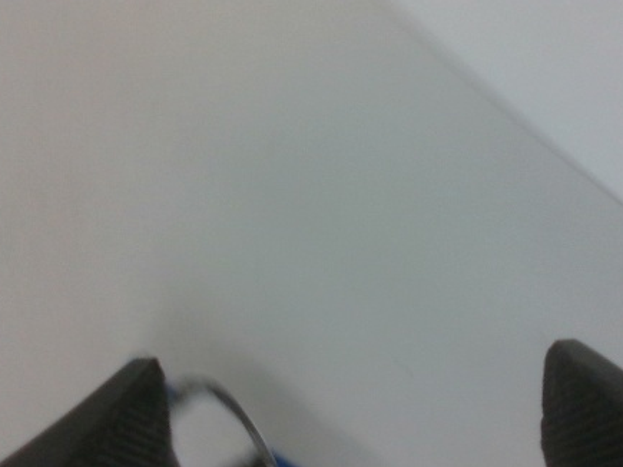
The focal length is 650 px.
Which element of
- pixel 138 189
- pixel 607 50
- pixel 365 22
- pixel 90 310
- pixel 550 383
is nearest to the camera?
pixel 550 383

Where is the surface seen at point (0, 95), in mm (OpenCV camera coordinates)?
(-171, -76, 372)

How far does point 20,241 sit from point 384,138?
0.226 m

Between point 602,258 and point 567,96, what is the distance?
119 millimetres

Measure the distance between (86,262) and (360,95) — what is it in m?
0.203

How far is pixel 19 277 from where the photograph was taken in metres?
0.350

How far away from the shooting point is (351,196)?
0.413m

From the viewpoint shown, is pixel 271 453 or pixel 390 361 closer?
pixel 271 453

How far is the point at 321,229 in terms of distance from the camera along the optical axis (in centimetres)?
40.2

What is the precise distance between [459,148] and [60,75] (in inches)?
10.04

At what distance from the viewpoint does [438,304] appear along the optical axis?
0.409 meters

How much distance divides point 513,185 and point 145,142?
0.248m

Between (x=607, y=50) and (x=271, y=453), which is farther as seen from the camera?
(x=607, y=50)

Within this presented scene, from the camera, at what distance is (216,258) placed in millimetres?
380

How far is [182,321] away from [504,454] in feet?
0.693

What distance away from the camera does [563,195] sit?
1.506ft

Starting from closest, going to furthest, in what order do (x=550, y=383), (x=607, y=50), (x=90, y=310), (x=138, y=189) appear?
(x=550, y=383), (x=90, y=310), (x=138, y=189), (x=607, y=50)

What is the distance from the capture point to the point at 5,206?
35.7cm

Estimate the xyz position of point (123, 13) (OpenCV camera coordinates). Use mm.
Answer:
(-114, -134, 404)

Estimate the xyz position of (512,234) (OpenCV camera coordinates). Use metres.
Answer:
(0.138, 0.000, 0.439)

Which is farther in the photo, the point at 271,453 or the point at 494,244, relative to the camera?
the point at 494,244

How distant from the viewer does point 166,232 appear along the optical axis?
377 mm

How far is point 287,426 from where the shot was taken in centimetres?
36.4
